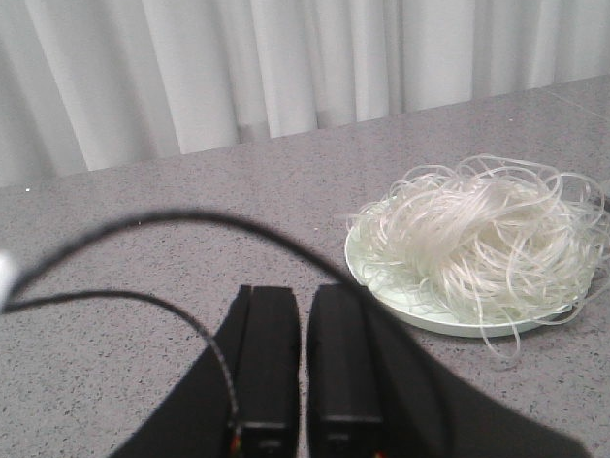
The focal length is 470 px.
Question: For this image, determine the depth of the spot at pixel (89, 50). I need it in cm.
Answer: 60.2 cm or so.

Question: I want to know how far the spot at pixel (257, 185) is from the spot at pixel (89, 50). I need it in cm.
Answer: About 28.4 cm apart.

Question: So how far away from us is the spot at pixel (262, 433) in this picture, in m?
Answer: Depth: 0.074 m.

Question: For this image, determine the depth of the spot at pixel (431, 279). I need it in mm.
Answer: The depth is 342 mm.

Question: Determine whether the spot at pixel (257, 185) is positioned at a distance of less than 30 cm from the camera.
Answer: no

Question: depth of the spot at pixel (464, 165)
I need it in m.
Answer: I'd estimate 0.530 m.

